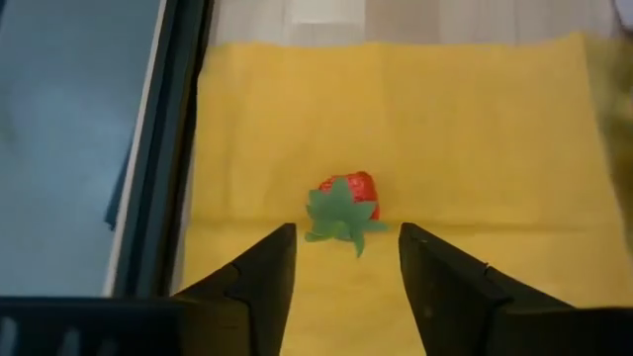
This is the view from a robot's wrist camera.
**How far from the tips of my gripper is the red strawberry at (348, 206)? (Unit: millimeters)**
The red strawberry at (348, 206) is 44 mm away.

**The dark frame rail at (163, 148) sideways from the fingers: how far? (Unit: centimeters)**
Best guess: 9.7 cm left.

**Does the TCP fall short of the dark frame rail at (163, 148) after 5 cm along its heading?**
yes

